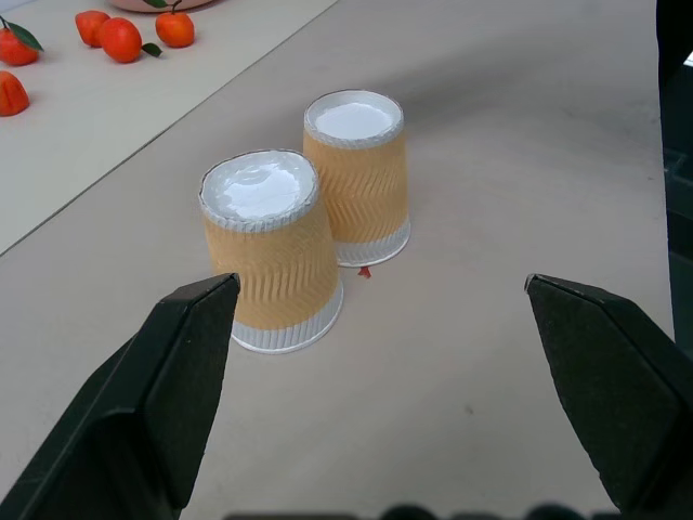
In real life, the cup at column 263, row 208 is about 10.5 cm long.
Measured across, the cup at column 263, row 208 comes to 5.8 cm.
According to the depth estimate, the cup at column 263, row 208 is 19.0 cm from the camera.
